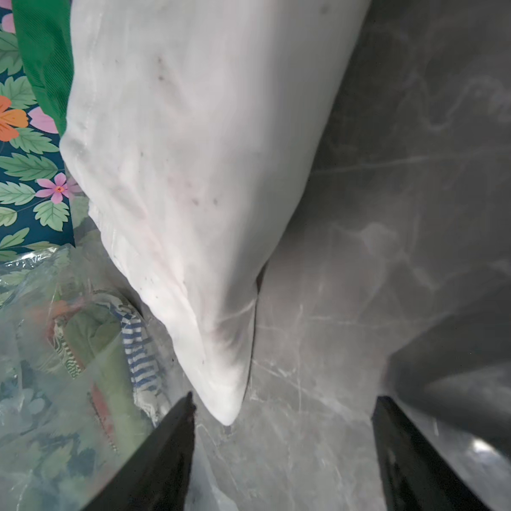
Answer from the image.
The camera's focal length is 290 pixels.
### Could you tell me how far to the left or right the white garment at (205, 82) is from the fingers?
That's 0.8in left.

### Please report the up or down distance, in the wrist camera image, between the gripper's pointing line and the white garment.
The white garment is 3.6in up.

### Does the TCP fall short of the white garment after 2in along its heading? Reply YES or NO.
NO.

